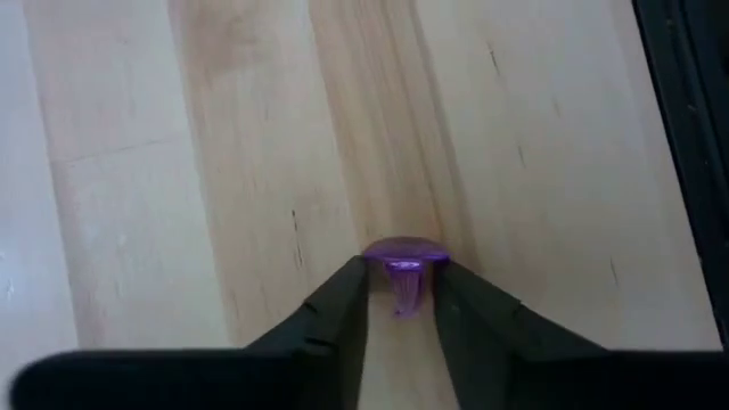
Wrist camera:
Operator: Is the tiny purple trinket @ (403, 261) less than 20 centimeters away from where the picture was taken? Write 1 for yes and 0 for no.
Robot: 1
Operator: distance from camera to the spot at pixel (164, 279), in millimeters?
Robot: Roughly 106 millimeters.
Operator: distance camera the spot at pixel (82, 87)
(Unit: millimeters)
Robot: Depth: 109 millimeters.
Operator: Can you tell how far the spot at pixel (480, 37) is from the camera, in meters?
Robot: It's about 0.105 meters away.
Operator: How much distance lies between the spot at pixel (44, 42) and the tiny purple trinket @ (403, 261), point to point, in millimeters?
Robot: They're about 125 millimeters apart.
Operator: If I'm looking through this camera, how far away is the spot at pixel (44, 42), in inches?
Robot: It's 4.3 inches away.
